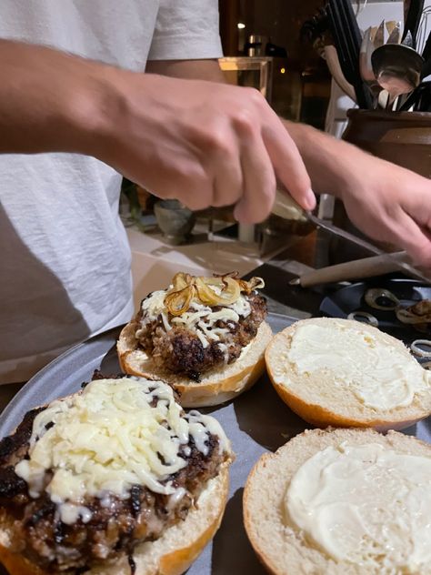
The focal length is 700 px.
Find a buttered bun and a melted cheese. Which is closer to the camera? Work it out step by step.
Buttered bun: at (199, 337), depth ≈ 47.8 cm
Melted cheese: at (112, 443), depth ≈ 37.1 cm
Compare the depths: 37.1 < 47.8
Closer to the camera: melted cheese
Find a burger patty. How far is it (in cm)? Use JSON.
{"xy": [190, 345], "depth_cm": 47.4}
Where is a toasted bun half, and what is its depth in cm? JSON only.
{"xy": [211, 380], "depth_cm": 47.4}
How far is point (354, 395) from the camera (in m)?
0.46
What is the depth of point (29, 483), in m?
0.36
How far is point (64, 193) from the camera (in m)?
0.51
